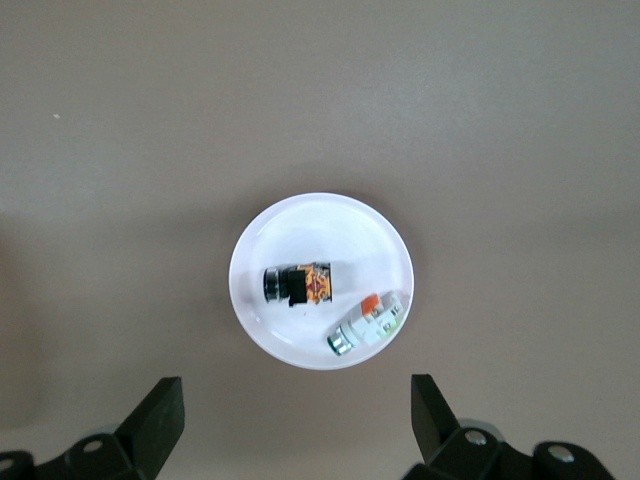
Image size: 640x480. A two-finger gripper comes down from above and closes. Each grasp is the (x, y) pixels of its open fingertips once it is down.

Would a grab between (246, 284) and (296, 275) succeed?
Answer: No

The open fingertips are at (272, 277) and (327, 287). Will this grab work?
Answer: No

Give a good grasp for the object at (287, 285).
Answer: [[297, 254], [302, 308]]

